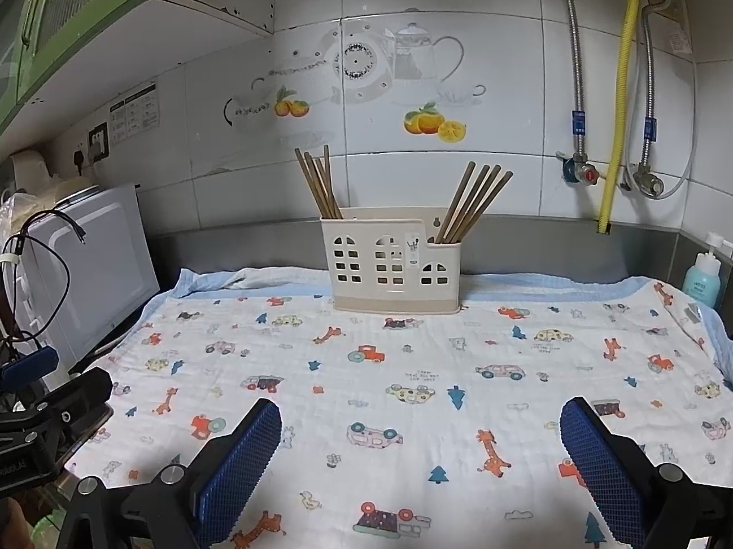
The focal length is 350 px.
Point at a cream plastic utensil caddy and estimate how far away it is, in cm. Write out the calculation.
Location: (383, 260)
Edges: (328, 260), (459, 260)
Apparent size = 459 - 328 = 131 px
Actual size: about 18.6 cm
Depth = focal length * actual size / apparent size = 350 * 18.6 / 131 = 49.7 cm
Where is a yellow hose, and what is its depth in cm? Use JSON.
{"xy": [618, 135], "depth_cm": 45.9}
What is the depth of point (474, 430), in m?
0.311
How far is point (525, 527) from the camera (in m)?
0.216
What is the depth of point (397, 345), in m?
0.438
